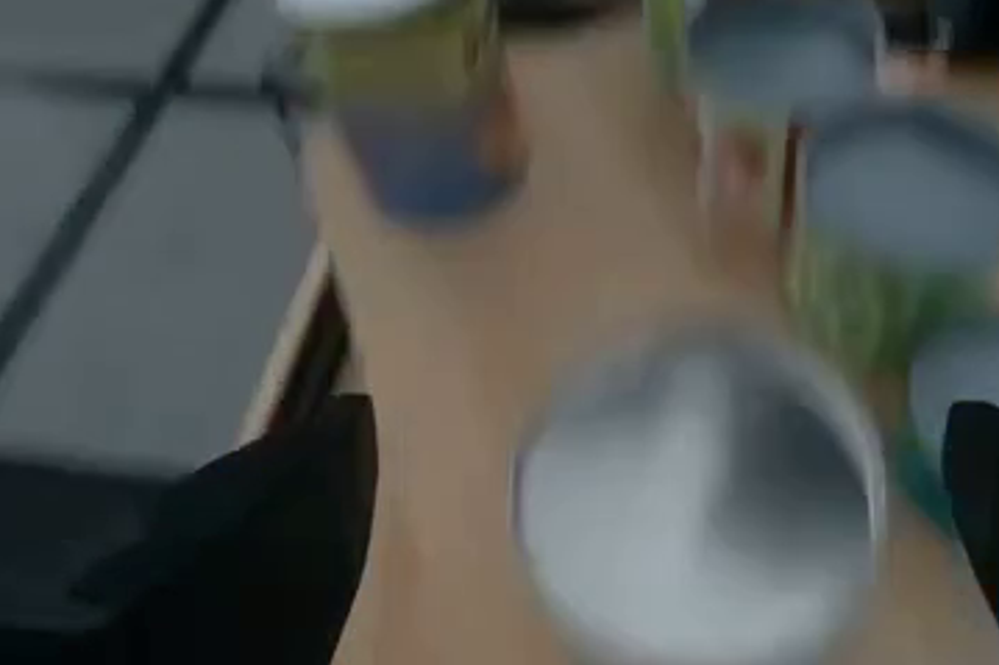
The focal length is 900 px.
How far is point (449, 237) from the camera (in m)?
0.327
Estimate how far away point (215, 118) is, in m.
1.885
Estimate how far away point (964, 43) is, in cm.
54.9
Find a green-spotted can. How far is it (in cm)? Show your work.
Position in the image: (914, 173)
Endpoints: (889, 375), (924, 102)
Size in pixels = √((924 − 889)² + (375 − 102)²) = 275 px
Real size ≈ 8.1 cm
Depth = focal length × real size / size in pixels = 900 × 8.1 / 275 = 26.5 cm
